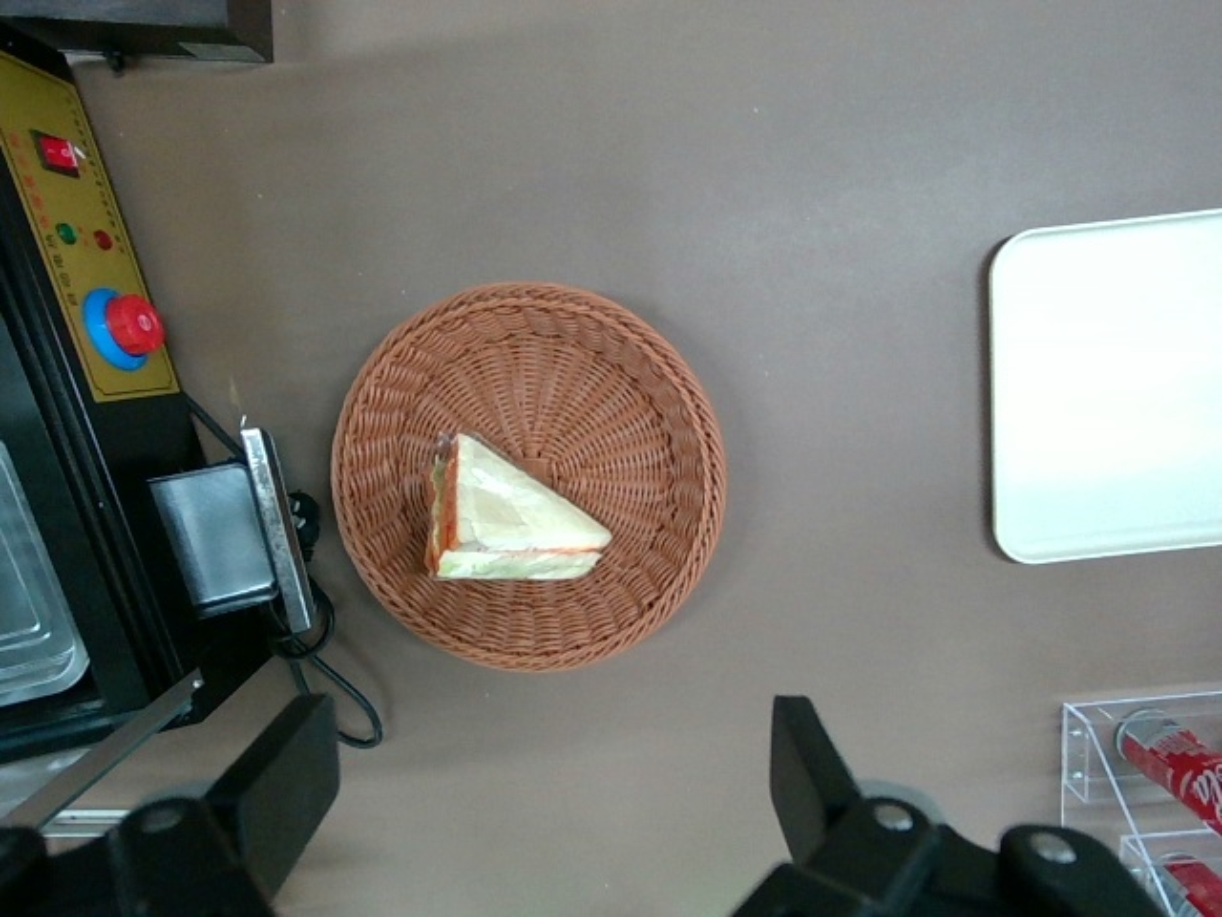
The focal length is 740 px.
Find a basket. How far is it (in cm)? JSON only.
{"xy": [529, 476], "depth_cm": 56.1}
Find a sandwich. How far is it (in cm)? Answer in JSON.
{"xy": [508, 518], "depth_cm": 51.3}
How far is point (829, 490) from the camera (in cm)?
60.3
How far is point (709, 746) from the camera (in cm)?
64.4
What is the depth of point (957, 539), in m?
0.61
